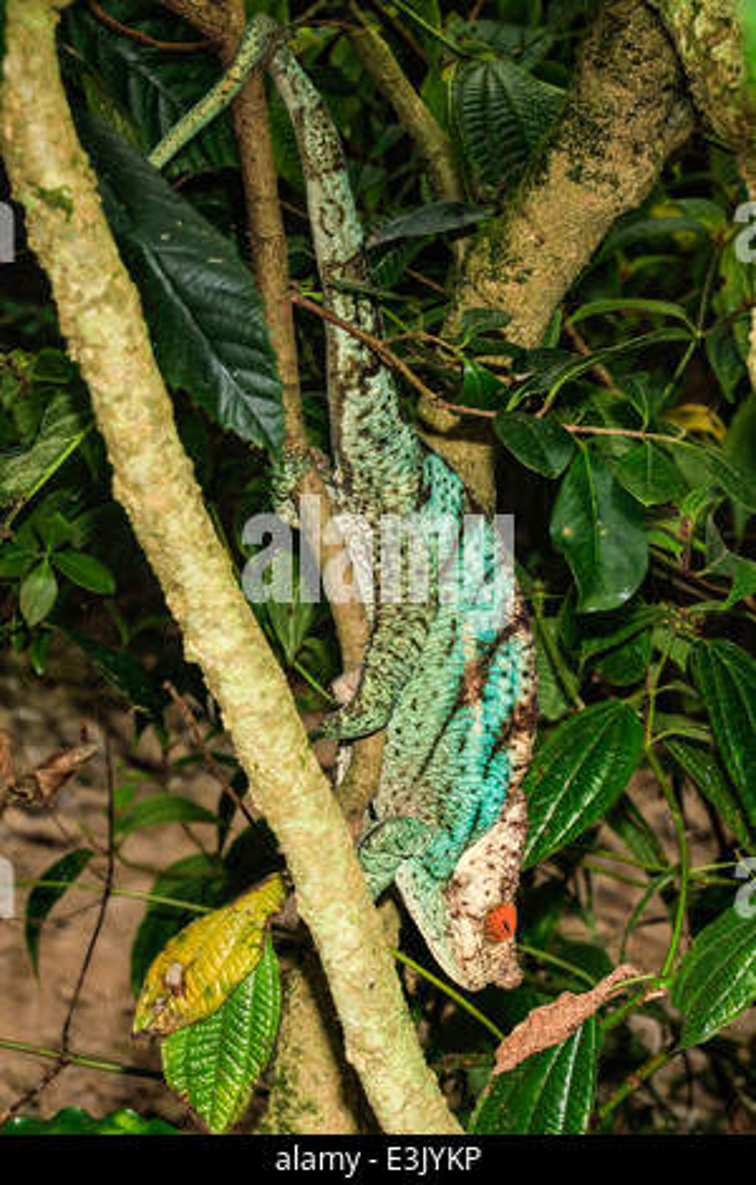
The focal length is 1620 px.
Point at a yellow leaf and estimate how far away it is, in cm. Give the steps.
Pixel: (207, 961)
Endpoints: (137, 1032), (283, 883)
Apparent span = √((283 - 137)² + (1032 - 883)²) = 209 px
Actual span ≈ 9.2 cm
Depth = focal length × actual span / apparent span = 1620 × 9.2 / 209 = 71.3 cm
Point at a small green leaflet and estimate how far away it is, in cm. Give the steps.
Pixel: (228, 1050)
Endpoints: (192, 1110), (273, 949)
Apparent span = √((273 - 192)² + (1110 - 949)²) = 180 px
Actual span ≈ 8.2 cm
Depth = focal length × actual span / apparent span = 1620 × 8.2 / 180 = 73.8 cm
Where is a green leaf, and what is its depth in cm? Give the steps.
Pixel: (190, 293)
Endpoints: (94, 122), (273, 447)
Apparent span = √((273 - 94)² + (447 - 122)²) = 371 px
Actual span ≈ 14.2 cm
Depth = focal length × actual span / apparent span = 1620 × 14.2 / 371 = 62.0 cm
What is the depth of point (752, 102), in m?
0.563
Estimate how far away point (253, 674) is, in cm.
62.0
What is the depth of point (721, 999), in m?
0.735
